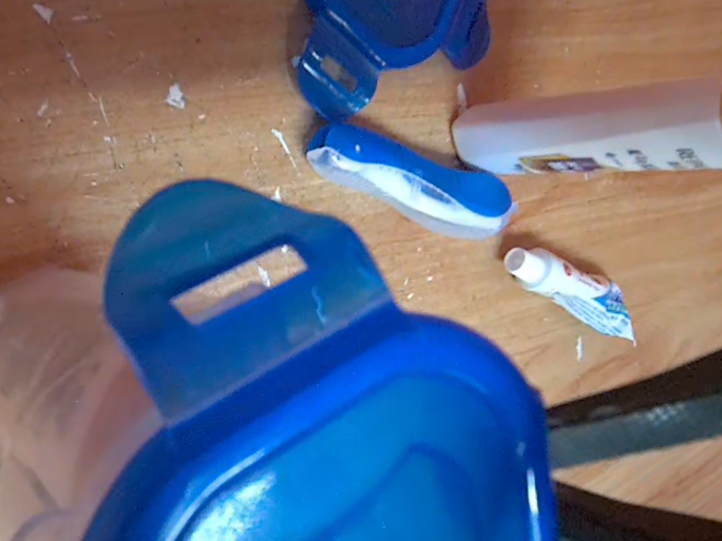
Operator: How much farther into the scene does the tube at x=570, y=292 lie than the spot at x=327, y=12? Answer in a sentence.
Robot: In this image, the tube at x=570, y=292 is behind the spot at x=327, y=12 by roughly 9.8 cm.
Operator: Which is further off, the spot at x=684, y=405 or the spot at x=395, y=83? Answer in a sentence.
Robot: Comparing the spot at x=684, y=405 with the spot at x=395, y=83, the object at greater depth is the spot at x=395, y=83.
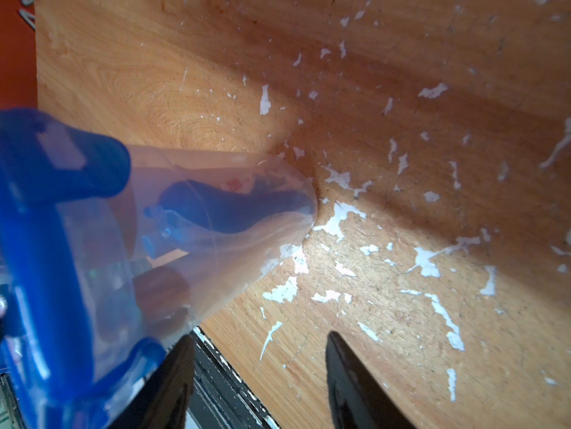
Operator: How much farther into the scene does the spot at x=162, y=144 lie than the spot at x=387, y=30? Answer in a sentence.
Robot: In this image, the spot at x=162, y=144 is behind the spot at x=387, y=30 by roughly 10.7 cm.
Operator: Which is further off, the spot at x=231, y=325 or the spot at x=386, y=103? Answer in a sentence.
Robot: Comparing the spot at x=231, y=325 with the spot at x=386, y=103, the object at greater depth is the spot at x=231, y=325.
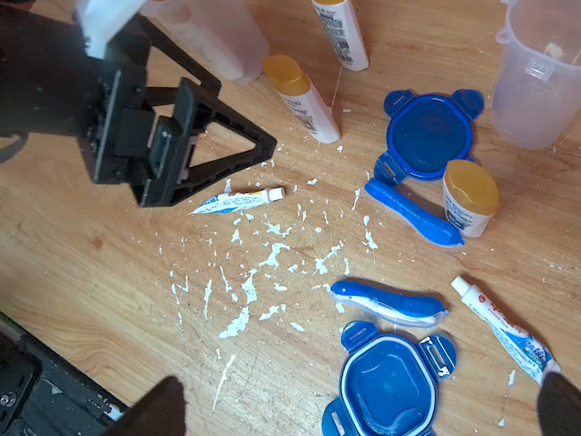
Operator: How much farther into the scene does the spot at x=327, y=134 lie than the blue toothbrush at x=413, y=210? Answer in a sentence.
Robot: In this image, the spot at x=327, y=134 is behind the blue toothbrush at x=413, y=210 by roughly 4.9 cm.
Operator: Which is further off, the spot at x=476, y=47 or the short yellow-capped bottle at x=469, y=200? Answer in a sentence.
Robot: Comparing the spot at x=476, y=47 with the short yellow-capped bottle at x=469, y=200, the object at greater depth is the spot at x=476, y=47.
